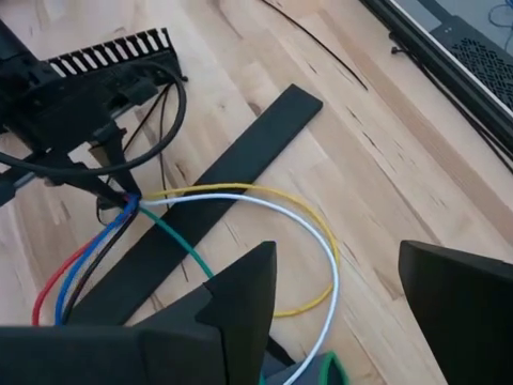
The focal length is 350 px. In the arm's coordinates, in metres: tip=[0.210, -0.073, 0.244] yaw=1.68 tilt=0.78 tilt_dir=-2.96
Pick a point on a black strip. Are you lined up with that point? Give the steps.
Black strip: at (107, 306)
Going straight down, the gripper lands at: (334, 319)
Gap right in the picture ≈ -0.231 m
Gap up in the picture ≈ 0.012 m
Picture right, in the arm's axes = (cos(yaw), sin(yaw)) = (cos(1.68), sin(1.68)) = (-0.109, 0.994)
Picture up, in the arm's axes = (-sin(yaw), cos(yaw)) = (-0.994, -0.109)
Move = gap right × picture right + gap up × picture up = -0.231 × (-0.109, 0.994) + 0.012 × (-0.994, -0.109) = (0.013, -0.231) m
New position = tip + move = (0.210, -0.073) + (0.013, -0.231) = (0.223, -0.304) m
Length of the move = √(0.013² + (-0.231)²) = 0.231 m
Lined up (within 0.02 m)? 0.231 ≥ 0.02, so no
